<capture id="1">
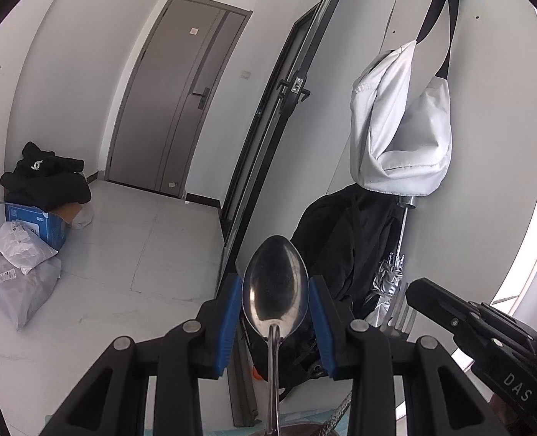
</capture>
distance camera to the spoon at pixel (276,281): 0.4 feet
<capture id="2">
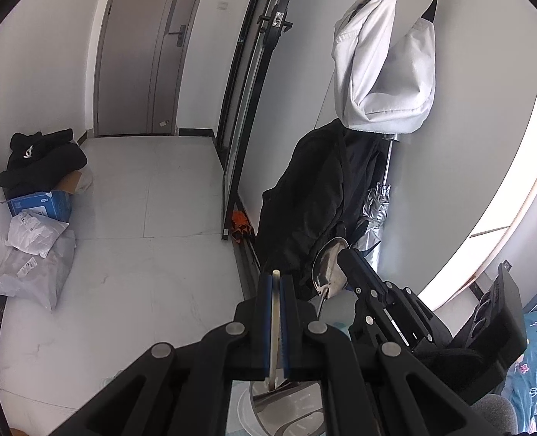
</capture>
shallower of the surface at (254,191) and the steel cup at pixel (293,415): The steel cup at pixel (293,415)
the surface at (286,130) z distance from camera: 2.7 feet
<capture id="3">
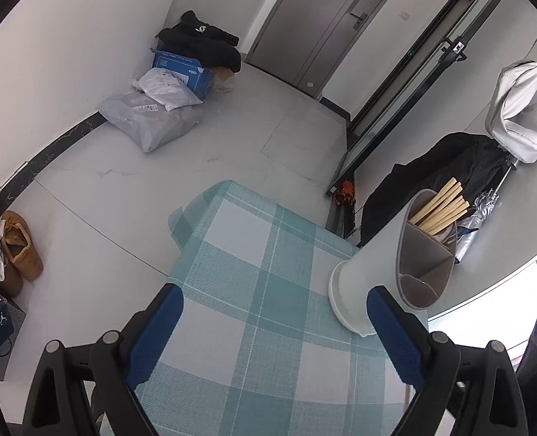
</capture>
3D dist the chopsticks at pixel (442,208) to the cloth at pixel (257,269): 0.8 feet
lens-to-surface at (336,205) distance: 3.7 feet
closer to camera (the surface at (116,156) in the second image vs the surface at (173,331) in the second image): The surface at (173,331) in the second image
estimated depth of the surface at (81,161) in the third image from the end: 3.4 feet
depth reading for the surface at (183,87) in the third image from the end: 6.0 feet
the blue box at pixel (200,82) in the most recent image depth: 3.3 feet
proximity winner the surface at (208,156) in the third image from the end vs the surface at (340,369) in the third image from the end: The surface at (340,369) in the third image from the end
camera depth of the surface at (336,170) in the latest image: 4.6 feet
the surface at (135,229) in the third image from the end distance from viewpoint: 4.5 feet
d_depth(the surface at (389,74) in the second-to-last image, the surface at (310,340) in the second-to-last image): 0.8 feet
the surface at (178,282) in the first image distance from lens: 3.5 feet
